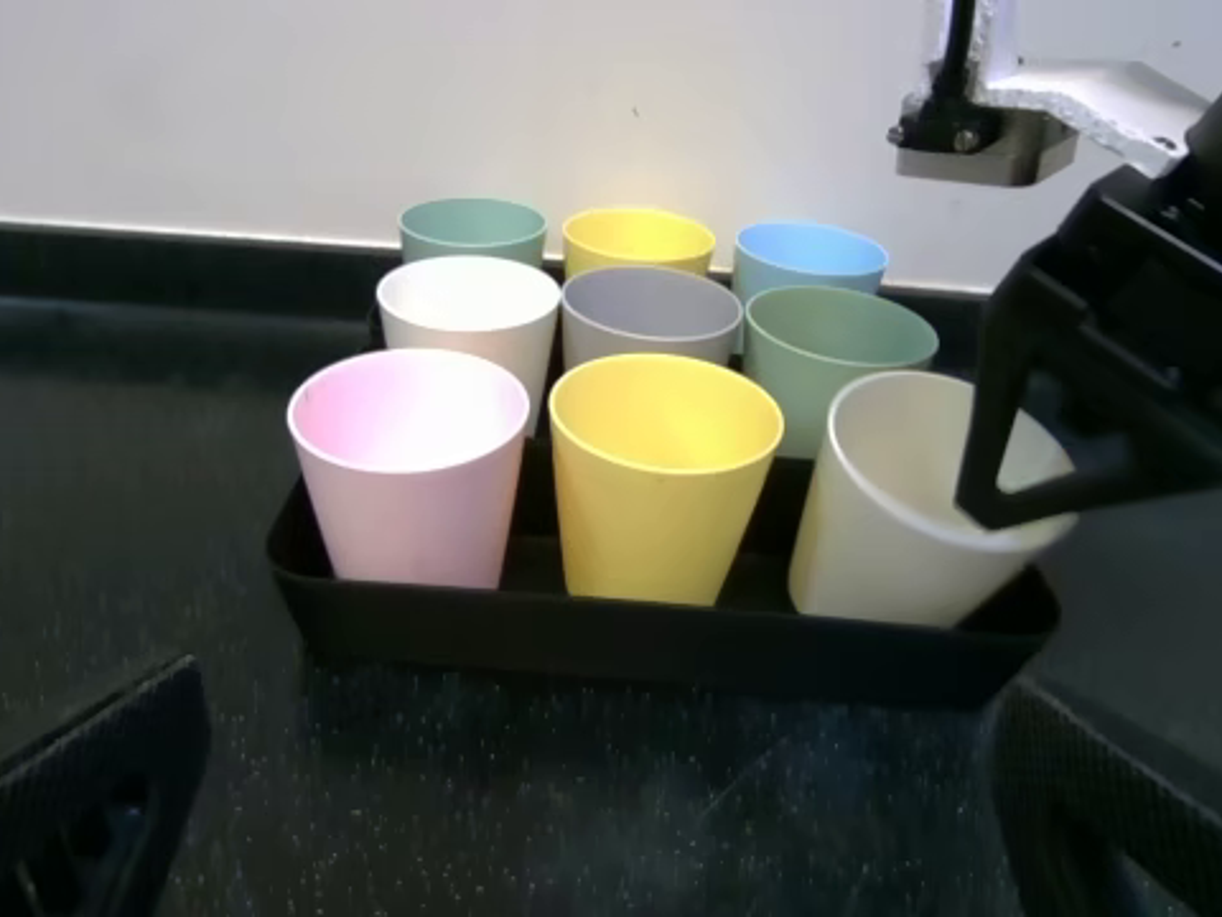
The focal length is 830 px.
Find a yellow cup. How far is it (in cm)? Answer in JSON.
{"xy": [665, 424], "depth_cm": 30.1}
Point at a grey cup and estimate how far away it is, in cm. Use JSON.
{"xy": [637, 309], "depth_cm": 37.0}
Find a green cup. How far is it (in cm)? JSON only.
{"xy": [490, 227], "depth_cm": 43.6}
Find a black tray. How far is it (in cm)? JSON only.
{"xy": [744, 645], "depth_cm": 27.3}
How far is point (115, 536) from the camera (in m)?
0.338
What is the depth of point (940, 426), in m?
0.295
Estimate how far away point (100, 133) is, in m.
0.467
